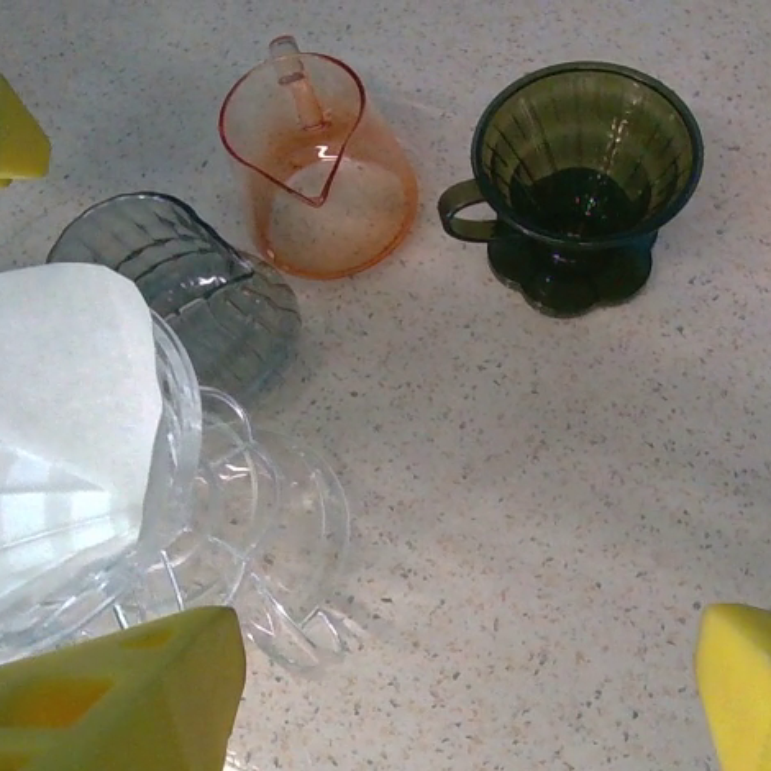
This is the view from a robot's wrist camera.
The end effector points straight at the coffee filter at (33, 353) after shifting 12.1 cm left and 0.5 cm up.
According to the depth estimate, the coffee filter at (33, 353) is 17.9 cm from the camera.
